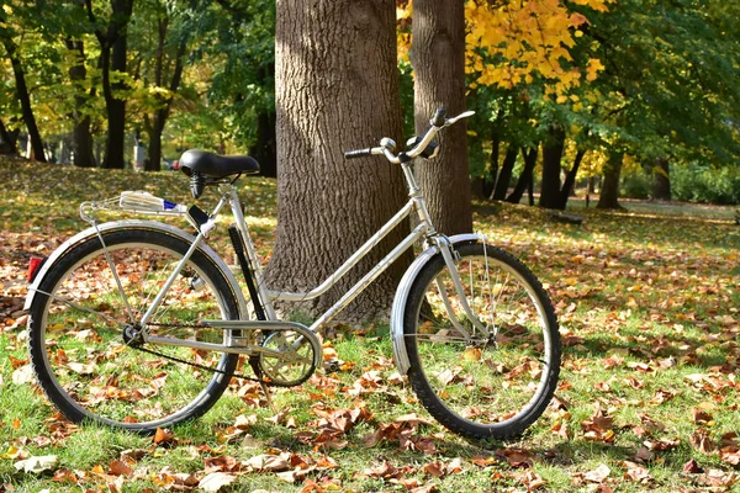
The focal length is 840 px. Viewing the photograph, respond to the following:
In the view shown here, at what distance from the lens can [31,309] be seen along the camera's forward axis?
3396mm

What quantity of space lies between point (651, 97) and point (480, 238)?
41.7 ft

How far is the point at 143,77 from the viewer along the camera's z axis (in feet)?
101

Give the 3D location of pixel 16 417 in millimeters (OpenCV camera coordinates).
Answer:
(-1504, 727, 3580)

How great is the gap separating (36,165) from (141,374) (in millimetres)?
14810

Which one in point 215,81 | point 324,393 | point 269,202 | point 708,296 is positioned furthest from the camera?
point 215,81

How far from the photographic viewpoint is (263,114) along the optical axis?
2073cm

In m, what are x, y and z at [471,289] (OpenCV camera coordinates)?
(0.47, 0.20, 3.90)

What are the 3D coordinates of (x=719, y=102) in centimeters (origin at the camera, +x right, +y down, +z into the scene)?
(691, -284, 1662)

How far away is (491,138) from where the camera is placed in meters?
18.7

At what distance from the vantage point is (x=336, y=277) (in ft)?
12.5

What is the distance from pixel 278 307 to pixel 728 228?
56.6ft

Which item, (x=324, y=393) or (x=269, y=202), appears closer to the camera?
(x=324, y=393)

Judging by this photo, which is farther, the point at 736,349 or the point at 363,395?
the point at 736,349

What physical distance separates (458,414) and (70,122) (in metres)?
28.0

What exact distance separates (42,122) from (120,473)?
29.7 metres

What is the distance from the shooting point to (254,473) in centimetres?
322

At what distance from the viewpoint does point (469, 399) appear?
415 centimetres

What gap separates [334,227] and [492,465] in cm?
194

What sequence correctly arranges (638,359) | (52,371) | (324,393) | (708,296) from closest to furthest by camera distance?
1. (52,371)
2. (324,393)
3. (638,359)
4. (708,296)

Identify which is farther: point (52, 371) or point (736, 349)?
point (736, 349)

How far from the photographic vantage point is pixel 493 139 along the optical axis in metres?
19.0

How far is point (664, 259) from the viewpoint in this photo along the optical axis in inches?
425
